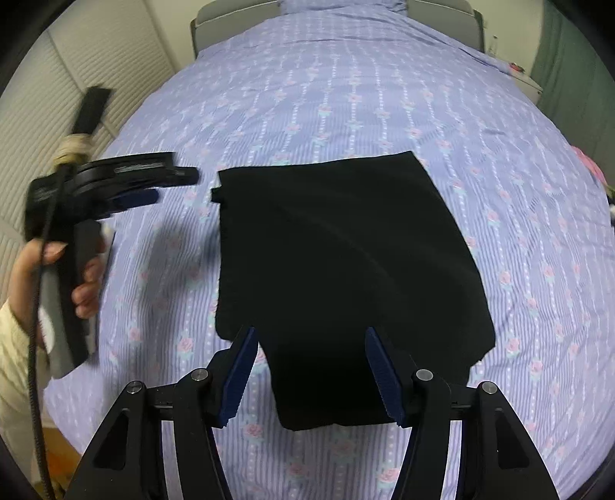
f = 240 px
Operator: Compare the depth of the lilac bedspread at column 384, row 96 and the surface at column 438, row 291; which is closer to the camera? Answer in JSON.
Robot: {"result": "surface at column 438, row 291"}
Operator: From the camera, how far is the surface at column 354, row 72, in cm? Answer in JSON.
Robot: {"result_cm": 41.4}
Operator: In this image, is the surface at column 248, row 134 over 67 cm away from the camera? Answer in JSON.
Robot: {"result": false}
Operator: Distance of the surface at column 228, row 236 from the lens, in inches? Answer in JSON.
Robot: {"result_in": 10.1}
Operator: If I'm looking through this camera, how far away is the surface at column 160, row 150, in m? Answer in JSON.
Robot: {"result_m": 0.402}
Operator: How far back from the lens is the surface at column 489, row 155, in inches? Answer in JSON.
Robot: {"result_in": 11.5}
